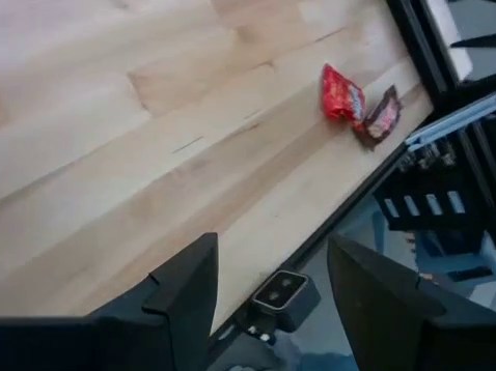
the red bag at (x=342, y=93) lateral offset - 10.9 cm to the right
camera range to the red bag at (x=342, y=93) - 40.8 cm
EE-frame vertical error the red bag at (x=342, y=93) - 2.6 cm up
